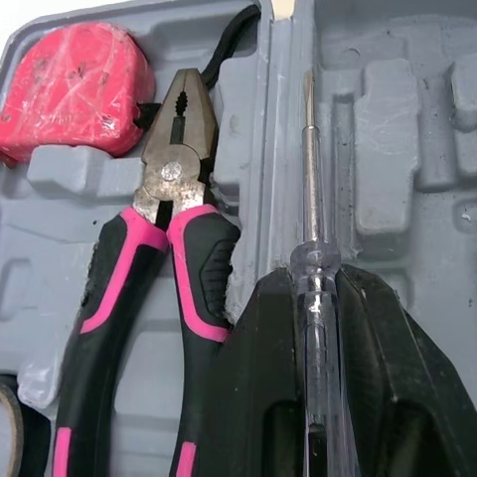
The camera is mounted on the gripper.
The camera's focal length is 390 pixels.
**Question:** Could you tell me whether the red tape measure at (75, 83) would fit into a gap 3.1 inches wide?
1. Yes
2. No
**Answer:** 1

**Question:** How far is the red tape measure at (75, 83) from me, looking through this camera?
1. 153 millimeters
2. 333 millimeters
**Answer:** 1

